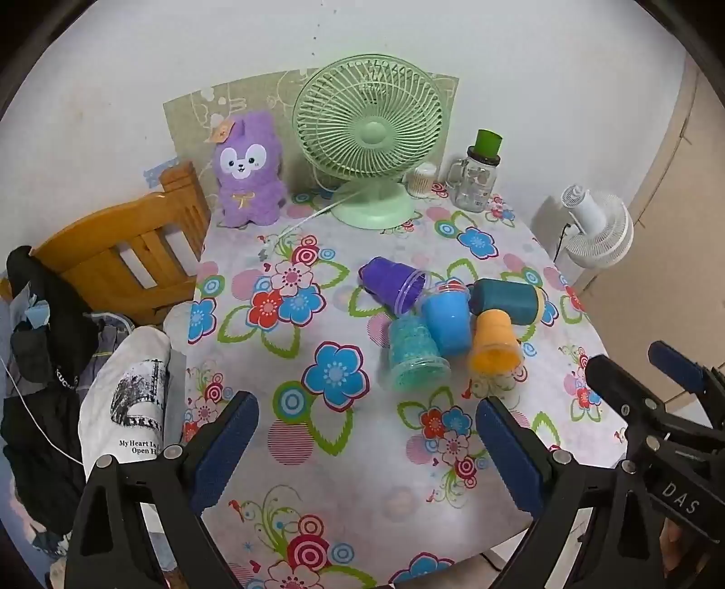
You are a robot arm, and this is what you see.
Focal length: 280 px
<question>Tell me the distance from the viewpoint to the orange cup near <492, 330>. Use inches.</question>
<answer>13.1 inches</answer>
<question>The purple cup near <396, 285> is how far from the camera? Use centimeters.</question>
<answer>36.5 centimeters</answer>
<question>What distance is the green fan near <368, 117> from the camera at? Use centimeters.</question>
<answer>29.2 centimeters</answer>
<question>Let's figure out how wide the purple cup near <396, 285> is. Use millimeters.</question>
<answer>86 millimeters</answer>
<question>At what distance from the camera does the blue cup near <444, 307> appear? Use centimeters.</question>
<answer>34.5 centimeters</answer>
